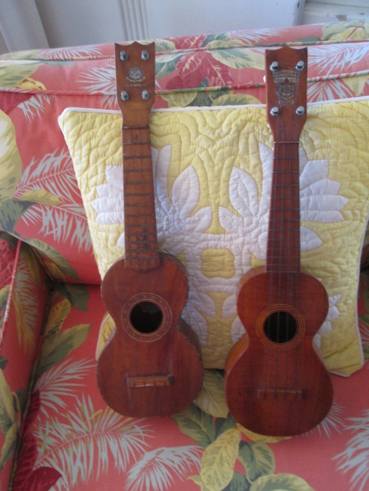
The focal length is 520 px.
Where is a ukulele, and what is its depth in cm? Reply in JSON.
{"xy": [281, 285], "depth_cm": 69.8}
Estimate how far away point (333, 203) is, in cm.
70.8
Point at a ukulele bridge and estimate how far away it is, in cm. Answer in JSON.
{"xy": [150, 380], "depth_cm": 74.2}
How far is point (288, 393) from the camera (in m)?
0.726
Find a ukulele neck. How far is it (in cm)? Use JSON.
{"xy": [137, 153], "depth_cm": 68.0}
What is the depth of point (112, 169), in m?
0.710
